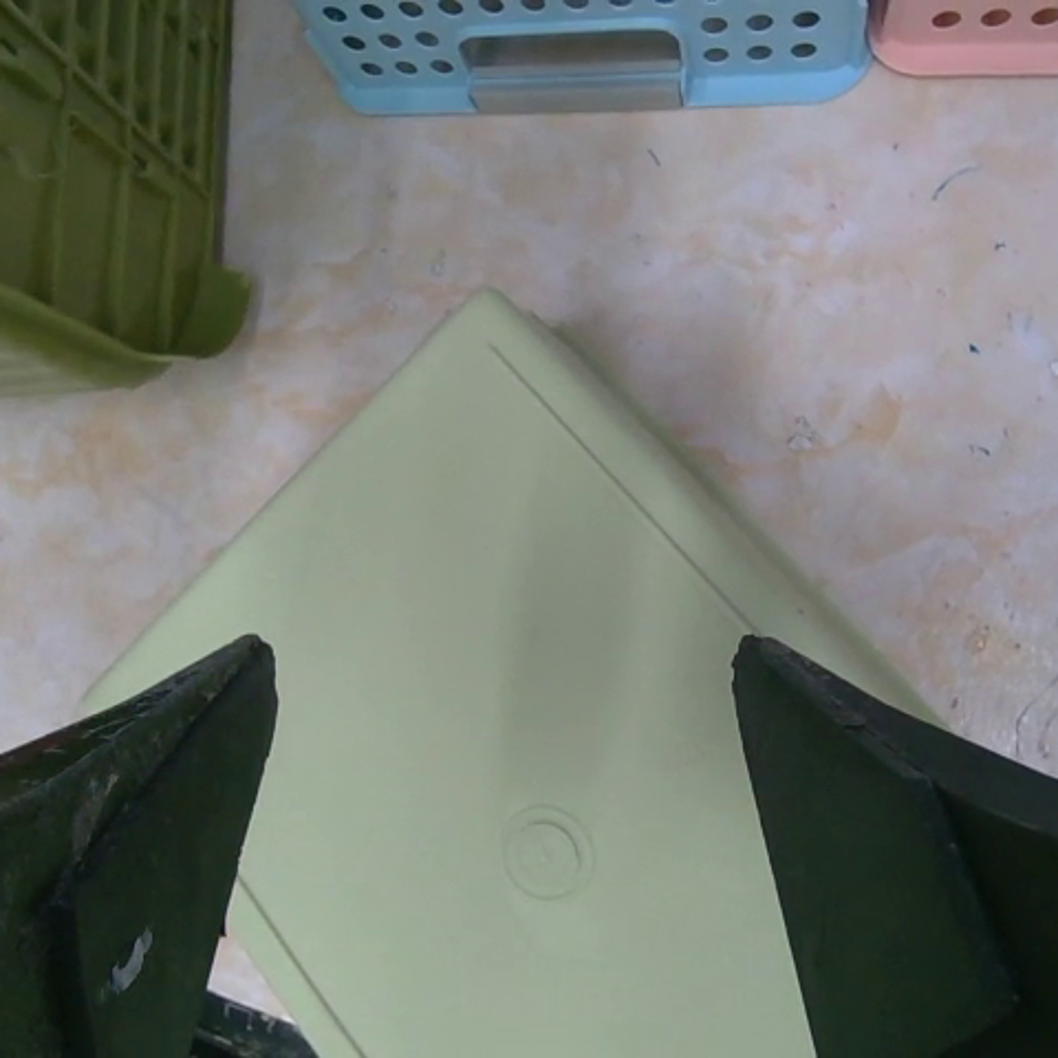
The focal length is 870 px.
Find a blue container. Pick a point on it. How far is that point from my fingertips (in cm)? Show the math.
Where the fingertips would meet: at (509, 653), depth ≈ 14.9 cm
Blue container: at (402, 56), depth ≈ 31.1 cm
Forward = object depth - fingertip depth = 31.1 - 14.9 = 16.2 cm
Right of the fingertips ≈ -4.3 cm
Down from the fingertips ≈ -19.4 cm
Total distance = √(forward² + right² + down²) = √(16.2² + (-4.3)² + (-19.4)²) = 25.6 cm
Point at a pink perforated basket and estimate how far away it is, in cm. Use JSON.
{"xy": [931, 38], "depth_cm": 28.7}
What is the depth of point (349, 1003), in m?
0.25
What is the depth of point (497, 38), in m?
0.31
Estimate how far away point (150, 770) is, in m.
0.10
